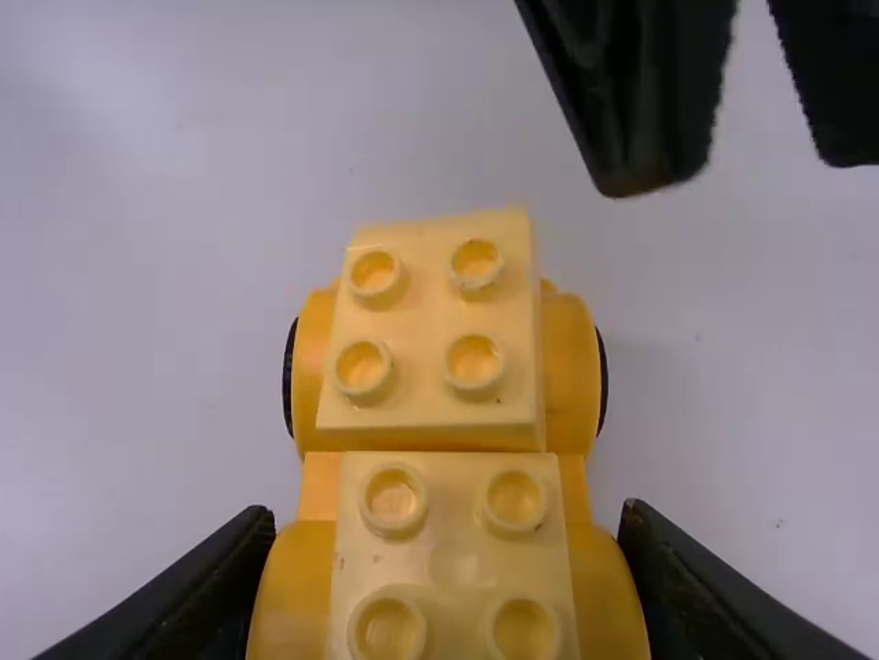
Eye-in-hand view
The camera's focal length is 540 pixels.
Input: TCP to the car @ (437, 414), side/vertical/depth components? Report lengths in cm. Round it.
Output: 0 cm to the left, 3 cm up and 1 cm back
